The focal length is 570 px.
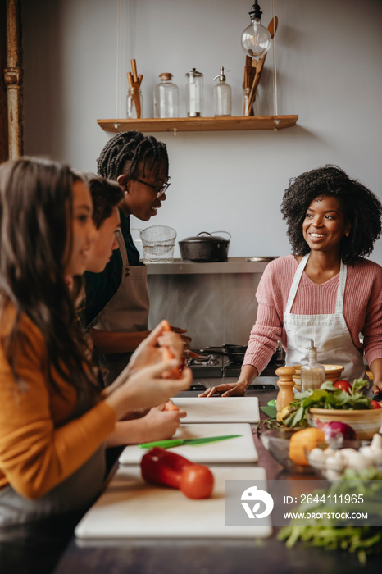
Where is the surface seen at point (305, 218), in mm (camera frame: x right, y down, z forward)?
(446, -267, 2219)

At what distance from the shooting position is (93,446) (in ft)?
2.90

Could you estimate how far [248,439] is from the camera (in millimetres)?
1287

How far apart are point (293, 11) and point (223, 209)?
3.84 ft

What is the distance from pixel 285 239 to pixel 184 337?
1691 millimetres

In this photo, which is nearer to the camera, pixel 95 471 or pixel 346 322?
pixel 95 471

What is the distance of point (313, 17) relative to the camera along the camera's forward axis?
3.18 metres

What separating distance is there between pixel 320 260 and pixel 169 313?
4.08 feet

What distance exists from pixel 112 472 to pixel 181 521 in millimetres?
289

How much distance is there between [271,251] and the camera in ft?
10.8

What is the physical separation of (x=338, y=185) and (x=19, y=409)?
1627mm

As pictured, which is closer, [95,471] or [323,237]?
[95,471]

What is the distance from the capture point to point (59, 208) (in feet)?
2.89

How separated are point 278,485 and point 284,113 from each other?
2.60 metres

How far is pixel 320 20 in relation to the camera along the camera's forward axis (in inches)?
125

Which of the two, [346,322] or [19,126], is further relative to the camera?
[19,126]

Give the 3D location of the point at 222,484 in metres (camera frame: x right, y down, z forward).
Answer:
(0.06, 0.36, 1.02)

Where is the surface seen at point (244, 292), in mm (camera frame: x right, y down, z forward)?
(304, 30, 3217)

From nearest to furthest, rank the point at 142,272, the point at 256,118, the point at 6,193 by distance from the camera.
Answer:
the point at 6,193
the point at 142,272
the point at 256,118

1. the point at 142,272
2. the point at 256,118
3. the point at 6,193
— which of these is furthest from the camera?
the point at 256,118

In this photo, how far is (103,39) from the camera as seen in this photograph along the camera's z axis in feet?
10.6

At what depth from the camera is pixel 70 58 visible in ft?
10.7

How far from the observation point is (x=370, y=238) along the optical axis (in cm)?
216
